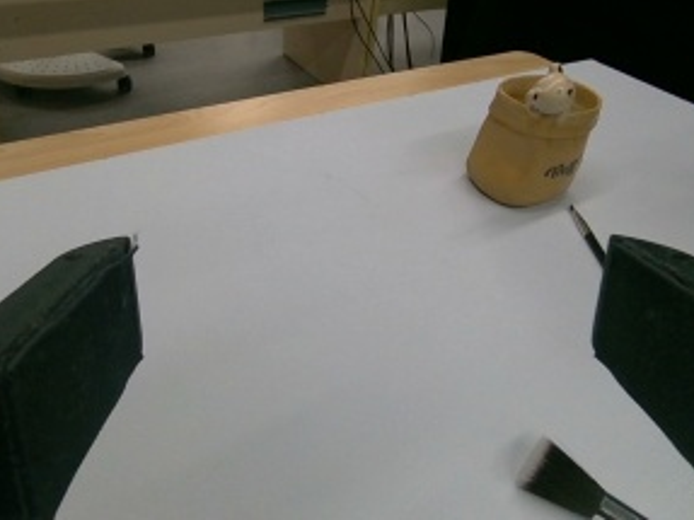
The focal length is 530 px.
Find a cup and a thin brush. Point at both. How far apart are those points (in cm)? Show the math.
Cup: pixel (530, 143), depth ~ 36.8 cm
Thin brush: pixel (583, 230), depth ~ 38.0 cm
Difference in the image plane ~ 7.5 cm
Depth difference = 38.0 - 36.8 = 1.2 cm
Straight-line distance = sqrt(difference in the image plane**2 + depth difference**2) = sqrt(7.5**2 + 1.2**2) = 7.6 cm
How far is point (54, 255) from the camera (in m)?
0.33
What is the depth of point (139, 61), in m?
2.13
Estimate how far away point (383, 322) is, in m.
0.30
